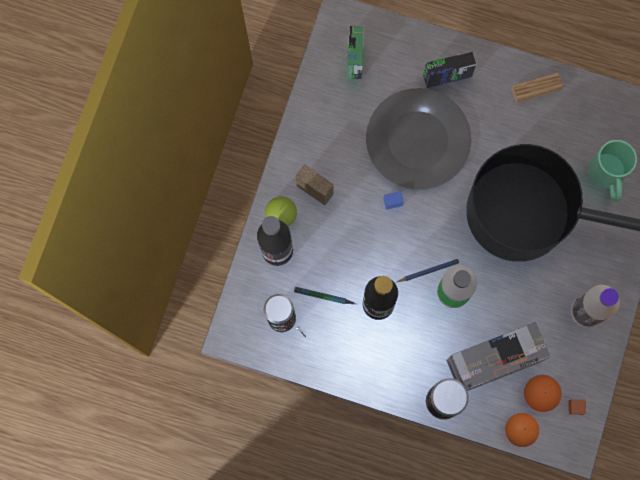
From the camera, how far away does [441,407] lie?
2.002 meters

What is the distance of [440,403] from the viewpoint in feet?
6.573

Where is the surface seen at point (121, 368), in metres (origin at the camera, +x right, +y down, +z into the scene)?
(-0.473, 0.306, 2.753)

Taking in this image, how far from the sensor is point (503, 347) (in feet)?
6.693

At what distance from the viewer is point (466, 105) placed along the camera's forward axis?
88.06 inches

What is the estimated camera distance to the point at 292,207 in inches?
84.75

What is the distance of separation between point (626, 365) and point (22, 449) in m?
1.440

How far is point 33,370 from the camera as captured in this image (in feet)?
9.037

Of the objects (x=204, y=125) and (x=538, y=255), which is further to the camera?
(x=204, y=125)

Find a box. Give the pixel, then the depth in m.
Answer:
(355, 52), 2.185 m

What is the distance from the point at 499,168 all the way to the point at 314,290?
16.69 inches

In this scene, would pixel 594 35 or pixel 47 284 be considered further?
pixel 594 35

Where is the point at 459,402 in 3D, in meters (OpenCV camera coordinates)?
(0.242, 0.282, 2.003)

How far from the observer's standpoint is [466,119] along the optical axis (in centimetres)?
221.6

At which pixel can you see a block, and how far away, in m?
(537, 87), 2.219 m

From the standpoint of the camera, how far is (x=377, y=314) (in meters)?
2.082

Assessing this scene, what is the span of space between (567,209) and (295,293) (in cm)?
53.8

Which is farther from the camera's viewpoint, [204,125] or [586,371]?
[204,125]

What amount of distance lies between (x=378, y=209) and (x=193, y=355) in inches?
30.34
